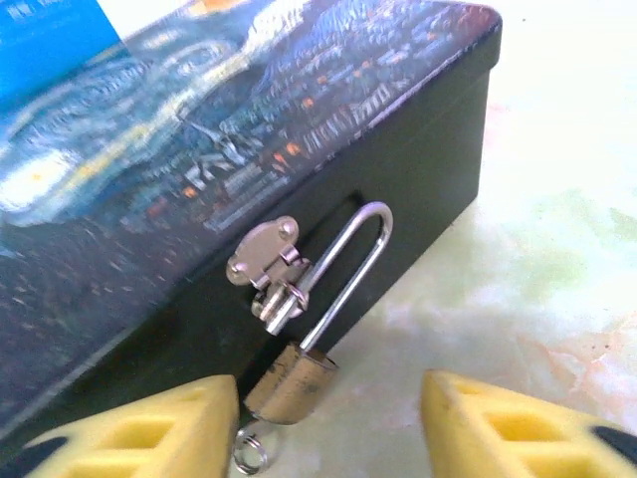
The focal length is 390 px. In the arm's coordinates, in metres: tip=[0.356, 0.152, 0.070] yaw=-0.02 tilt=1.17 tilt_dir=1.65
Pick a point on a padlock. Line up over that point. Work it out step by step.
Padlock: at (289, 383)
Going straight down, the gripper lands at: (367, 451)
Offset right in the image ≈ -0.020 m
Offset up in the image ≈ 0.015 m
Image right, in the arm's axes = (cos(yaw), sin(yaw)) = (cos(-0.02), sin(-0.02)) = (1.000, -0.020)
Image up, in the arm's axes = (-sin(yaw), cos(yaw)) = (0.020, 1.000)
Move = offset right × image right + offset up × image up = -0.020 × (1.000, -0.020) + 0.015 × (0.020, 1.000) = (-0.020, 0.015) m
Goal = tip + move = (0.356, 0.152) + (-0.020, 0.015) = (0.336, 0.167) m
Length of the move = √((-0.020)² + 0.015²) = 0.025 m
Lined up before the move (within 0.02 m)? 0.025 ≥ 0.02, so no
